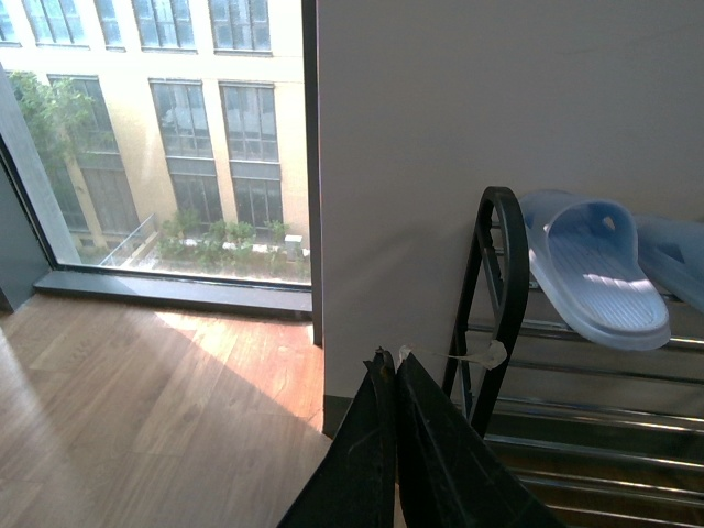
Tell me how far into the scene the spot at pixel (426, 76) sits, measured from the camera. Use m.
I'd say 0.438 meters.
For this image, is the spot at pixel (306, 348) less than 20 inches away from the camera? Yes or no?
No.
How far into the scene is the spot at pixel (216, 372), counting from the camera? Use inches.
It's about 37.2 inches away.
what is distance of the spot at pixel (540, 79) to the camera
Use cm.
The depth is 42.7 centimeters.
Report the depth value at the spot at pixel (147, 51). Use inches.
Estimated at 32.7 inches.
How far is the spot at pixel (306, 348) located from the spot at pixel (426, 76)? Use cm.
roughly 70.7 centimeters
